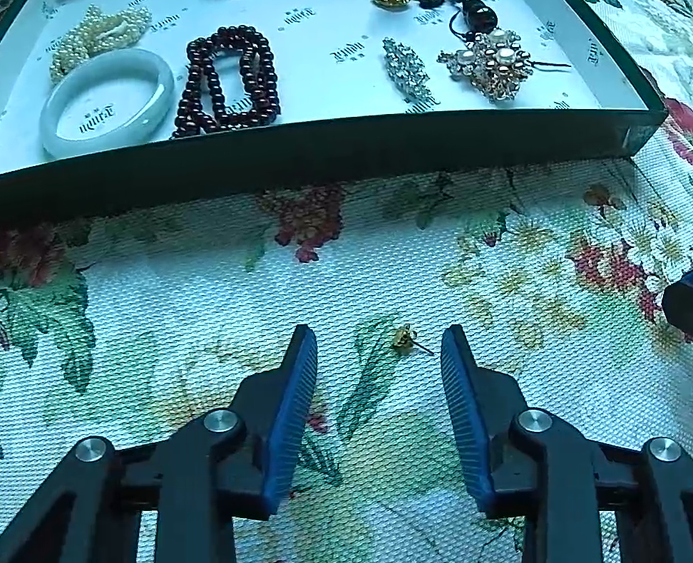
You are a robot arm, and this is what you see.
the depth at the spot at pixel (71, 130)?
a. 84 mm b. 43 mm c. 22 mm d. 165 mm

d

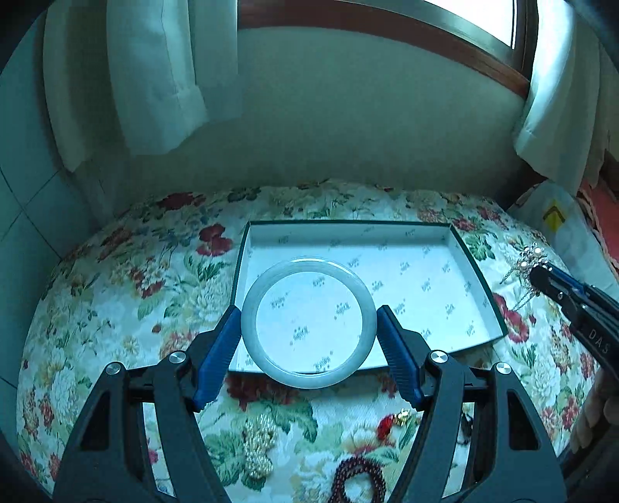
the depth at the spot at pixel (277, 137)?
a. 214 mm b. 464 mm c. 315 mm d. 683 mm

b

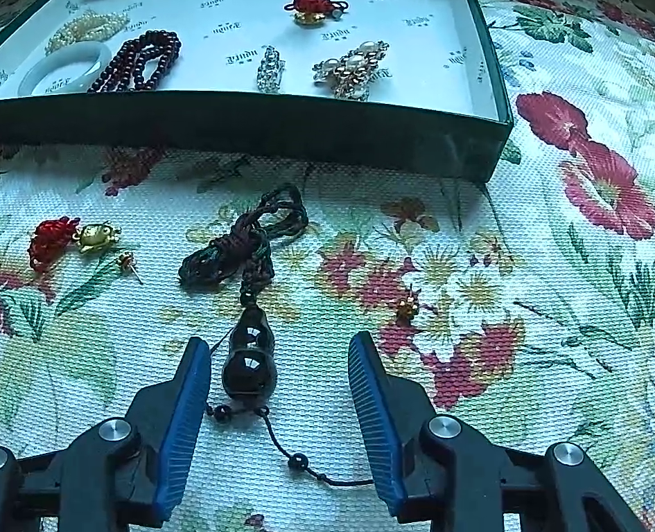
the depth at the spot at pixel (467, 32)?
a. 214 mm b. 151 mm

a

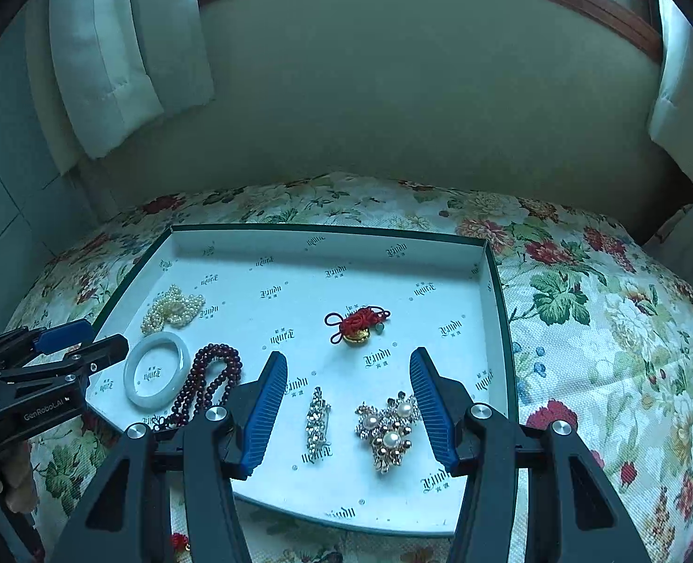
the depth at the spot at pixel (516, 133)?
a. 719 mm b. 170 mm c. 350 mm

c

